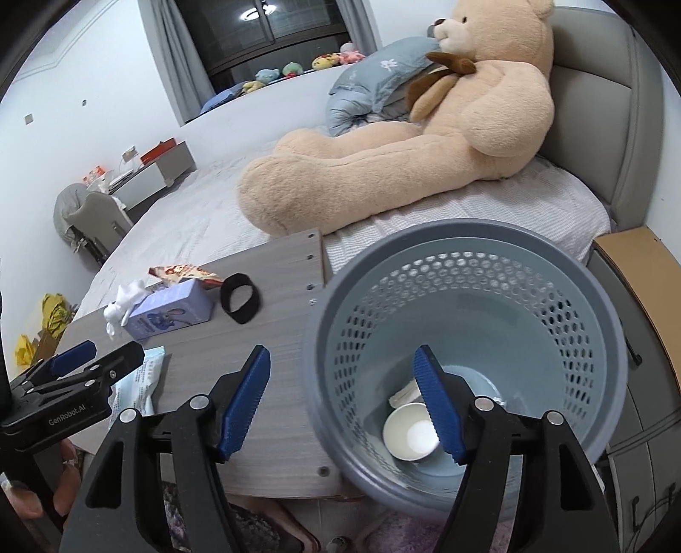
The distance between the lens and the paper cup near x=411, y=437 is 0.268 meters.
The nearer to the camera, of the spot at x=247, y=202 and the spot at x=374, y=325, is the spot at x=374, y=325.
Of the spot at x=442, y=237 and the grey perforated trash basket near x=463, y=340, the one farther from the camera is the grey perforated trash basket near x=463, y=340.
A string stretched from the grey perforated trash basket near x=463, y=340 to the paper cup near x=411, y=437 would measure 0.159 meters.
The camera sees the spot at x=187, y=247 at a depth of 0.666 meters.
In camera coordinates, the spot at x=547, y=283 has a depth of 0.206 meters.
Relative to the camera, the spot at x=268, y=342 sits at a depth of 0.236 meters.
